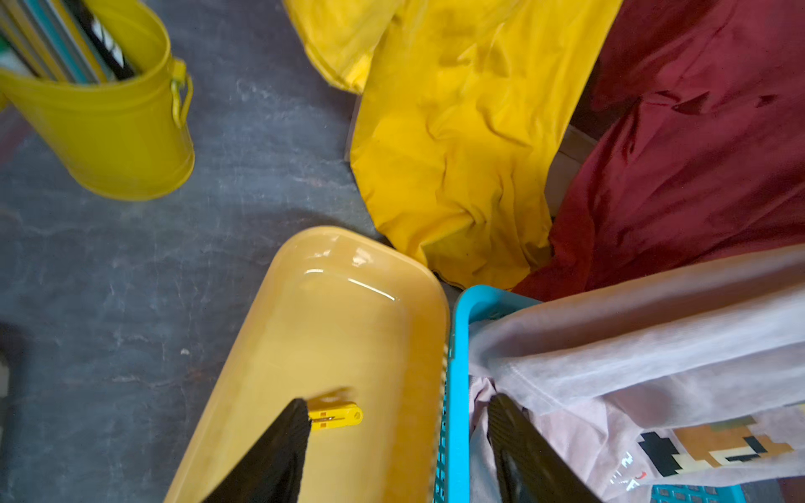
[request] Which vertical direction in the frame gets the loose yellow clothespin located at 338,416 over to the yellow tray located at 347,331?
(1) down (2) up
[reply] 2
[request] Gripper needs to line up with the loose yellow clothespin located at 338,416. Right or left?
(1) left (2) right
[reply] 1
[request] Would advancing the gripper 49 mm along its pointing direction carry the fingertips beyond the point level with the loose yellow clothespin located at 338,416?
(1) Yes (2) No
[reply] 2
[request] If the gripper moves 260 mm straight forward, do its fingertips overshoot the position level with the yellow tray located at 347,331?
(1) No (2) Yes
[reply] 2
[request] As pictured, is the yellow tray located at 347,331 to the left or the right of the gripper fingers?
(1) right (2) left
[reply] 2
